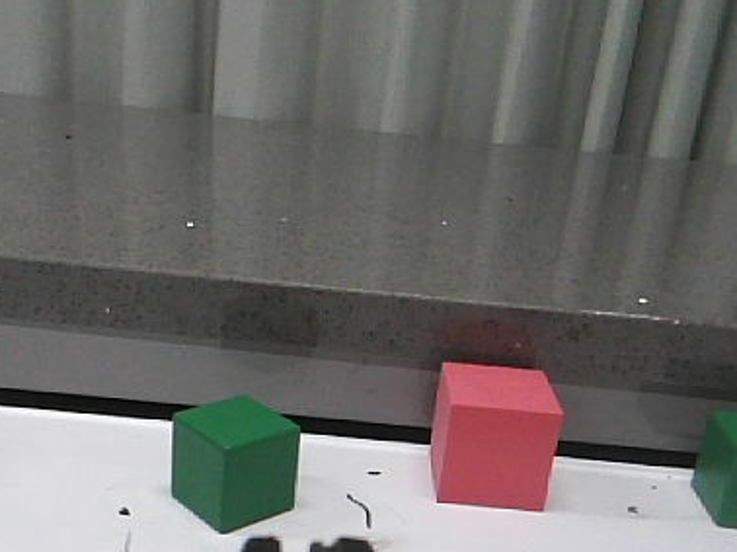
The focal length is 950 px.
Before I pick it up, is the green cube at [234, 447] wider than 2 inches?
yes
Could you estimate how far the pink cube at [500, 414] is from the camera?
about 50.4 centimeters
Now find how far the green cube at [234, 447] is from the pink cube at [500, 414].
about 14.3 centimeters
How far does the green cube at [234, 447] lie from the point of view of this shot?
about 46.4 centimeters
